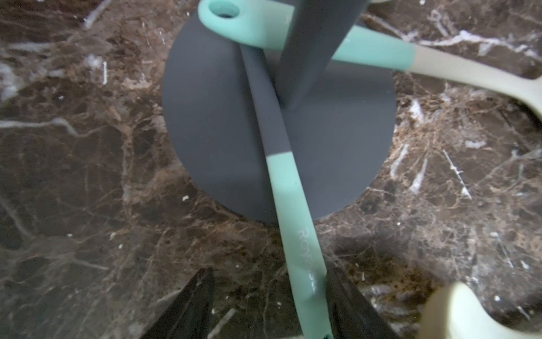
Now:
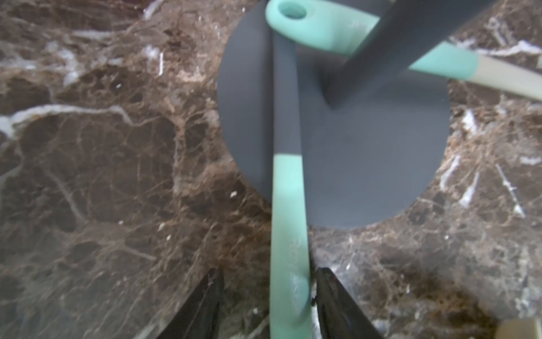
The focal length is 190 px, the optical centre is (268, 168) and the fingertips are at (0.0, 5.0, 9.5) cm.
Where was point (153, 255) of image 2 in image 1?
[105, 265]
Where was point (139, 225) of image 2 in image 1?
[89, 236]
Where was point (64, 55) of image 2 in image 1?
[1, 70]
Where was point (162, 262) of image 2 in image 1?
[115, 271]
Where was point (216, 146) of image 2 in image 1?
[165, 152]
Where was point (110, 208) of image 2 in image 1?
[58, 222]
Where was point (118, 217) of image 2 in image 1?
[67, 230]
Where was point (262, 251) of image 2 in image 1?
[217, 252]
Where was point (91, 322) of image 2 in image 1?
[42, 338]
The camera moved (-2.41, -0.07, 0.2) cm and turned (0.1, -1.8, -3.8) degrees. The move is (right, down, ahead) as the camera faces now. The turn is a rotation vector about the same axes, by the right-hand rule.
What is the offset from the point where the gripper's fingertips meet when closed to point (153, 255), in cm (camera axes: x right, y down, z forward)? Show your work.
In image 1: (105, 265)
Lens distortion: small
Without the rotation = (105, 265) rotated by (-0.1, 1.8, 3.8) degrees = (109, 252)
Shift in x = 109 - 153 = -44 px
Pixels from centre = 109 - 268 = -159 px
Depth = (focal length * move right - pixels from centre * move ahead) / shift = (190 * (-2.41) - (-159) * 0.2) / (-44) = (-457.9 - (-31.8)) / (-44) = -426.1 / (-44) = 9.7 cm
Right of the camera ≈ -5.9 cm
Down from the camera ≈ 4.1 cm
From the fingertips = (right, down, depth) - fingertips = (-5.9, 4.1, 9.7) - (0.0, 5.0, 9.5) = (-5.9, -0.9, 0.2) cm
Would the fingertips close on that exact spot? no
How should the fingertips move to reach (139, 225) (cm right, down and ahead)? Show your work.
In image 1: (89, 236)
Lens distortion: small
Without the rotation = (89, 236) rotated by (-0.1, 1.8, 3.8) degrees = (96, 223)
Shift in x = 96 - 139 = -43 px
Pixels from centre = 96 - 268 = -172 px
Depth = (focal length * move right - pixels from centre * move ahead) / shift = (190 * (-2.41) - (-172) * 0.2) / (-43) = (-457.9 - (-34.4)) / (-43) = -423.5 / (-43) = 9.8 cm
Right of the camera ≈ -6.7 cm
Down from the camera ≈ 2.7 cm
From the fingertips = (right, down, depth) - fingertips = (-6.7, 2.7, 9.8) - (0.0, 5.0, 9.5) = (-6.7, -2.3, 0.3) cm
Would the fingertips close on that exact spot? no
